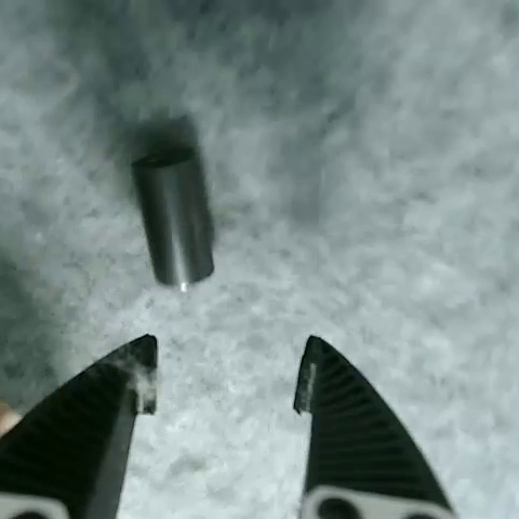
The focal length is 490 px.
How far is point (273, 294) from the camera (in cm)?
14.9
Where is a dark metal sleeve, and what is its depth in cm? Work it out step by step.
Location: (172, 216)
Edge pixels: (163, 151), (191, 283)
Span in the image = √((191 − 163)² + (283 − 151)²) = 135 px
Actual span ≈ 3.9 cm
Depth = focal length × actual span / span in the image = 490 × 3.9 / 135 = 14.2 cm
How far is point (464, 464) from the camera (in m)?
0.170
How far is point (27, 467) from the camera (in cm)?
8.4
